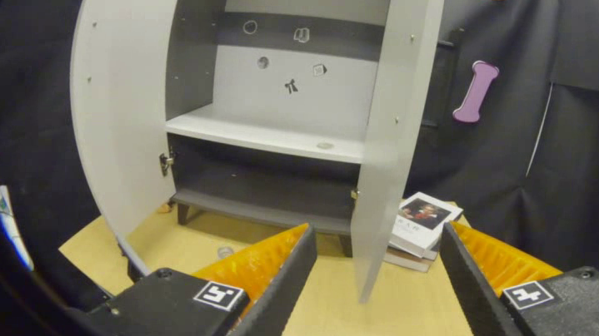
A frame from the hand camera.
The photo places the surface at 514,122 at a depth of 33.0 in.
Measured in 3D, the distance from the surface at 256,10 to the surface at 490,83 is 36.4 in.
The surface at 530,85 lies at roughly 29.1 in from the camera.
